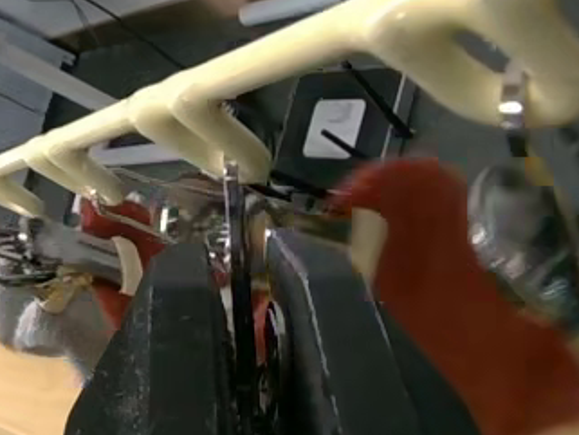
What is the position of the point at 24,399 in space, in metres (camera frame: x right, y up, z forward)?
(-0.216, -0.150, 0.556)

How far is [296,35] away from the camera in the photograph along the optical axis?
93mm

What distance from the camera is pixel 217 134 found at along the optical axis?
0.107 meters

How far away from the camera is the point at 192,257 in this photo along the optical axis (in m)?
0.087

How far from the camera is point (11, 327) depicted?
214mm

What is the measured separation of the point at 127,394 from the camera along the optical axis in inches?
2.61

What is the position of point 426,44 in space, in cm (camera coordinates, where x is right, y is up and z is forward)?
(1.6, 2.0, 8.4)

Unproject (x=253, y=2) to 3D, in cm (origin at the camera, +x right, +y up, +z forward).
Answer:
(-7.7, 45.1, 146.3)

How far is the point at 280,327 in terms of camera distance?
8.4 cm

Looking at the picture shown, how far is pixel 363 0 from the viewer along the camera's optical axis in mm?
85

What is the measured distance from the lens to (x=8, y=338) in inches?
8.56

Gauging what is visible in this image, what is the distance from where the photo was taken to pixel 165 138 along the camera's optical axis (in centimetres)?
11.2
